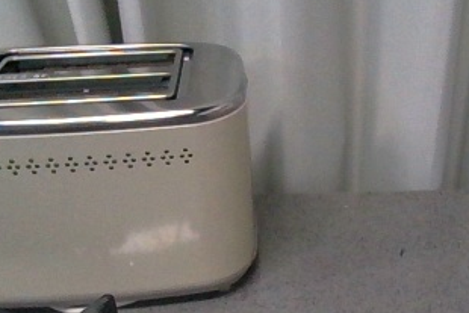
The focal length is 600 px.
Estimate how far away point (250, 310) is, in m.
0.507
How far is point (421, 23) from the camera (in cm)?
58.6
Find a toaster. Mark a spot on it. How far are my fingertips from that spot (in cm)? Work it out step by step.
Where the fingertips would meet: pixel (352, 312), depth ≈ 10.0 cm
Toaster: pixel (80, 170), depth ≈ 42.9 cm
Forward = object depth - fingertip depth = 42.9 - 10.0 = 32.9 cm
Right of the fingertips ≈ -16.8 cm
Down from the fingertips ≈ -2.7 cm
Distance = √(forward² + right² + down²) = √(32.9² + (-16.8)² + (-2.7)²) = 37.0 cm
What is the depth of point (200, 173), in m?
0.446
